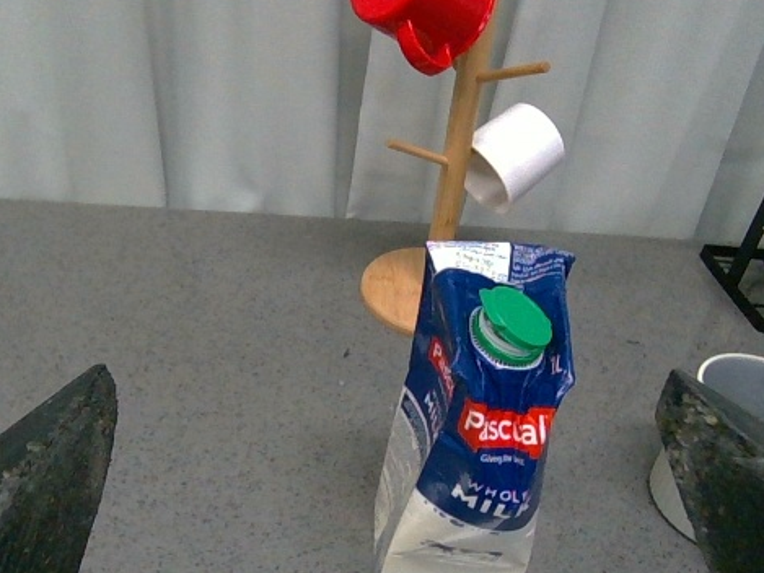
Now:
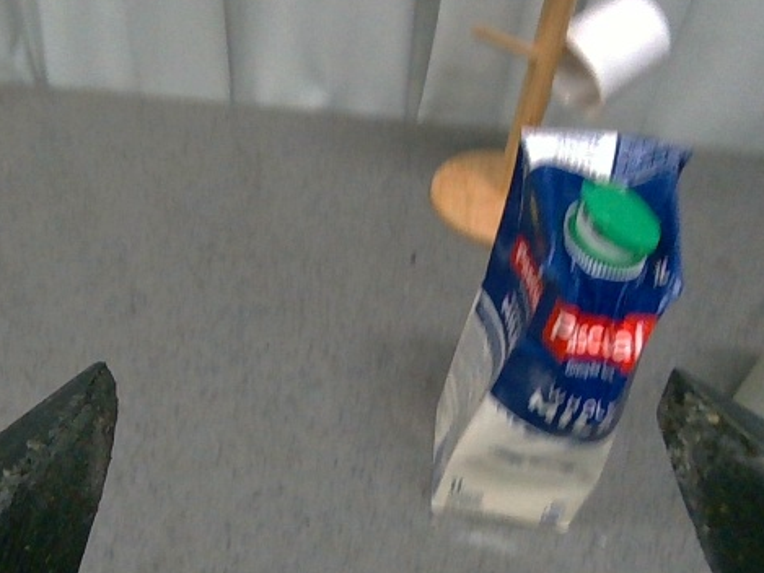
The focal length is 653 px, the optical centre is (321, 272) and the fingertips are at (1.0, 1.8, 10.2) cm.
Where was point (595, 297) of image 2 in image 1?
[501, 392]
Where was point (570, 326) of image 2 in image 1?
[480, 421]
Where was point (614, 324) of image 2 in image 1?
[520, 418]
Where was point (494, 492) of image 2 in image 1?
out of view
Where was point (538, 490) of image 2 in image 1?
out of view
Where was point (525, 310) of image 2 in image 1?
[443, 405]
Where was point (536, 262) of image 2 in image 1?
[447, 361]
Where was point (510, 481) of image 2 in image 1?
[446, 572]
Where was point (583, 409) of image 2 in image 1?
[500, 500]
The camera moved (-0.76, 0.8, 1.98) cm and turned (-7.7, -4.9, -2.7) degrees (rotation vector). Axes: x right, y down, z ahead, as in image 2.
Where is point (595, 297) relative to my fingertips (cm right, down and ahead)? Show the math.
Same point in image 1: (501, 392)
Lens distortion: small
With the camera's turn undone = (501, 392) rotated by (7.7, 4.9, 2.7) degrees = (555, 315)
Disparity in x = 555 - 595 = -40 px
Pixels from centre = 555 - 321 = 234 px
Depth = (focal length * move right - pixels from centre * move ahead) / disparity = (653 * (-0.76) - 234 * 1.98) / (-40) = (-496.28 - 463.32) / (-40) = -959.6 / (-40) = 24.0 cm
Right of the camera = (x - centre x) * depth / focal length = (595 - 321) * 24.0 / 653 = 10.1 cm
Down from the camera = (y - centre y) * depth / focal length = (297 - 272) * 24.0 / 653 = 0.9 cm
Offset = (right, down, depth) - fingertips = (10.1, 0.9, 24.0) - (1.0, 1.8, 10.2) = (9.1, -0.9, 13.8) cm
If I closed now, would that point be between the fingertips? no
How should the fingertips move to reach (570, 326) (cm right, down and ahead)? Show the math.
Same point in image 1: (480, 421)
Lens distortion: small
With the camera's turn undone = (480, 421) rotated by (7.7, 4.9, 2.7) degrees = (531, 342)
Disparity in x = 531 - 570 = -39 px
Pixels from centre = 531 - 321 = 210 px
Depth = (focal length * move right - pixels from centre * move ahead) / disparity = (653 * (-0.76) - 210 * 1.98) / (-39) = (-496.28 - 415.8) / (-39) = -912.08 / (-39) = 23.4 cm
Right of the camera = (x - centre x) * depth / focal length = (570 - 321) * 23.4 / 653 = 8.9 cm
Down from the camera = (y - centre y) * depth / focal length = (326 - 272) * 23.4 / 653 = 1.9 cm
Offset = (right, down, depth) - fingertips = (8.9, 1.9, 23.4) - (1.0, 1.8, 10.2) = (7.9, 0.1, 13.2) cm
If I closed now, would that point be between the fingertips? no
